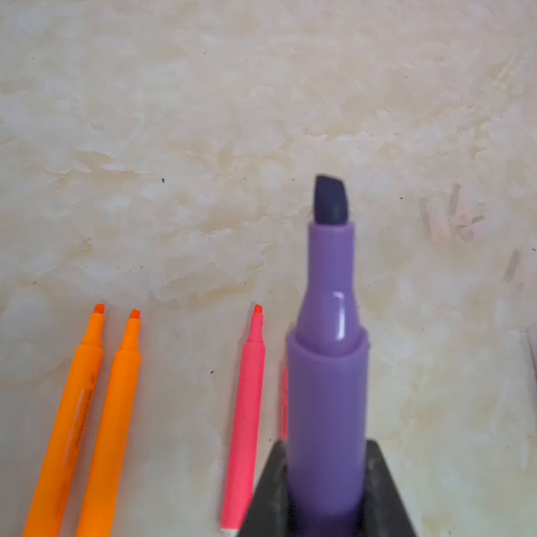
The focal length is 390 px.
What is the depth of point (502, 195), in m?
0.384
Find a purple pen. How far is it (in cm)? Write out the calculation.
Location: (327, 339)
Edges: (288, 382), (366, 383)
Apparent span = sqrt((366 - 288)^2 + (383 - 382)^2) = 78 px
Real span ≈ 1.3 cm
Distance = focal length * real span / apparent span = 390 * 1.3 / 78 = 6.5 cm
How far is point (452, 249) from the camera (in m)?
0.340
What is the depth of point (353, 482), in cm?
6.8
